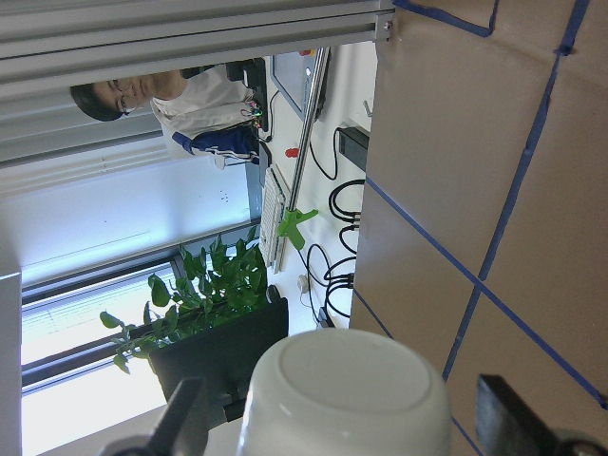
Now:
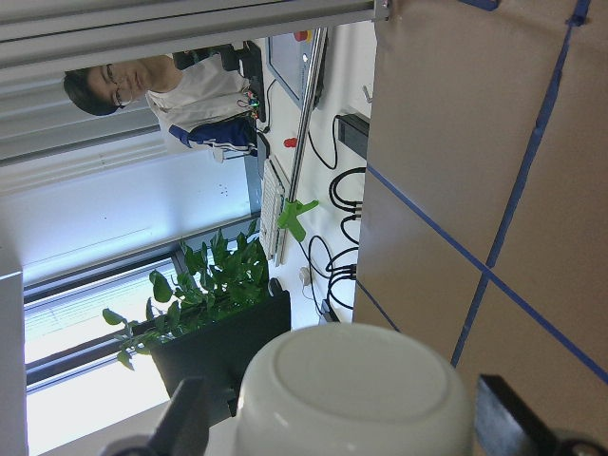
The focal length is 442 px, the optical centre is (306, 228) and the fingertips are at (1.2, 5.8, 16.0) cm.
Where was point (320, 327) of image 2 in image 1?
[318, 332]
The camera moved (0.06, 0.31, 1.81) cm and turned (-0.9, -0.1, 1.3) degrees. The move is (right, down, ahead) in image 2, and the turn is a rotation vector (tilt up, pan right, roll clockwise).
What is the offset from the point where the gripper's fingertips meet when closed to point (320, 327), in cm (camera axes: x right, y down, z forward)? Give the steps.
In image 1: (318, 332)
Lens distortion: small
With the camera's turn undone = (318, 332) rotated by (0.9, 0.1, -1.3) degrees = (321, 324)
Disparity in y = 324 - 327 = -3 px, too small to triangulate
Estimated depth ~ 14.0 cm
Right of the camera = (x - centre x) * depth / focal length = (320 - 306) * 14.0 / 442 = 0.4 cm
Down from the camera = (y - centre y) * depth / focal length = (327 - 228) * 14.0 / 442 = 3.1 cm
Offset = (right, down, depth) - fingertips = (0.4, 3.1, 14.0) - (1.2, 5.8, 16.0) = (-0.8, -2.7, -2.0) cm
Would the fingertips close on that exact spot? no
